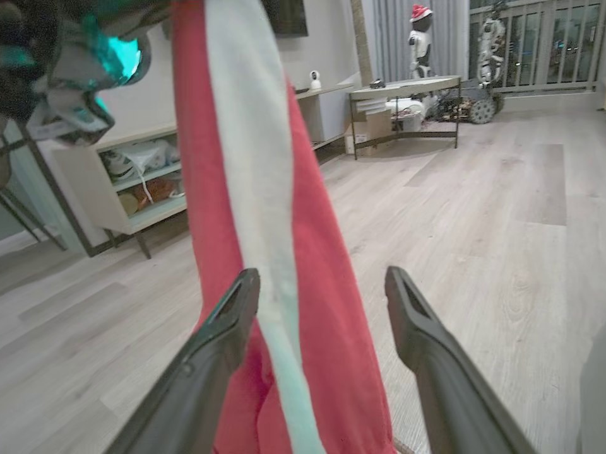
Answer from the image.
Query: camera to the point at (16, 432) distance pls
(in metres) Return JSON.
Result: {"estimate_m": 0.75}
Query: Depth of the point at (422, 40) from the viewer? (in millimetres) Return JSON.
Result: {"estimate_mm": 3083}
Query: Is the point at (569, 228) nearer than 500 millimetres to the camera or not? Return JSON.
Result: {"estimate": false}
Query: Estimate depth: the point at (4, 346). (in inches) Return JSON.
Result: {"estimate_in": 42}
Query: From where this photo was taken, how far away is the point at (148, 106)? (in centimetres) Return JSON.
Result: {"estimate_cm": 169}
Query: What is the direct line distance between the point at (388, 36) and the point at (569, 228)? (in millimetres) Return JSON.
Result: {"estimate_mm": 3083}
